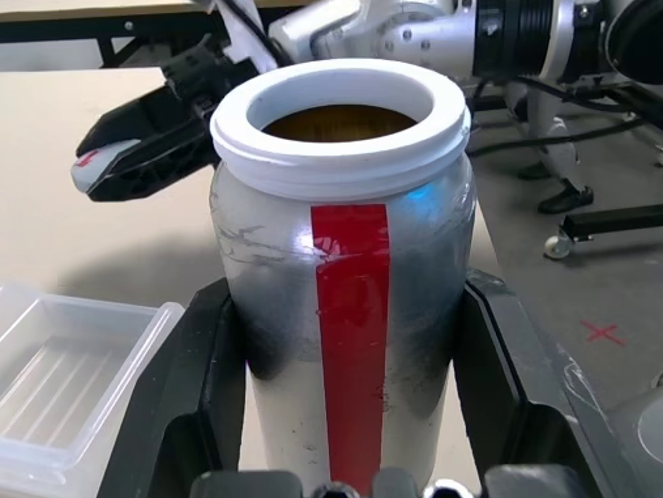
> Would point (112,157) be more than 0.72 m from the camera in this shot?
no
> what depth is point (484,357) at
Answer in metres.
0.092
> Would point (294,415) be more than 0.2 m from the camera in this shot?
no
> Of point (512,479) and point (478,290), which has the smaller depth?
point (512,479)
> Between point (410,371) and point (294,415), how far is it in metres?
0.026
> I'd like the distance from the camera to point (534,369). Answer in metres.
0.082
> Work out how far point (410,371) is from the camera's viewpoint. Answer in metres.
0.097
